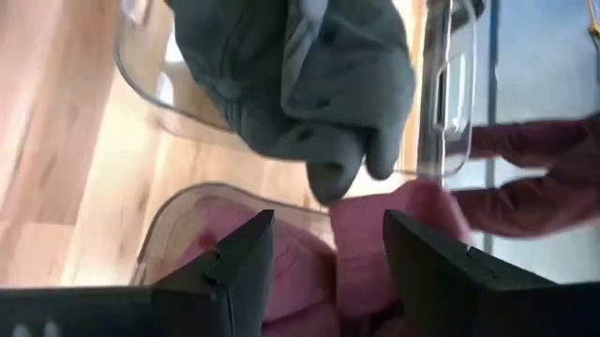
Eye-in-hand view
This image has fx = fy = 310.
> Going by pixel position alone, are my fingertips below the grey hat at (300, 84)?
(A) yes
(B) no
(A)
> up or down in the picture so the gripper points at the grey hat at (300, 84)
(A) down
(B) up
(B)
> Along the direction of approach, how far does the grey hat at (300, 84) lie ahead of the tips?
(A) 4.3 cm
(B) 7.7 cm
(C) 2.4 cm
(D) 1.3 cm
(B)
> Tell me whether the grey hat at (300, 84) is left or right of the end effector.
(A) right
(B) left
(B)
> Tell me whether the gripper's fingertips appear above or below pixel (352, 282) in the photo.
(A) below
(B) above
(B)
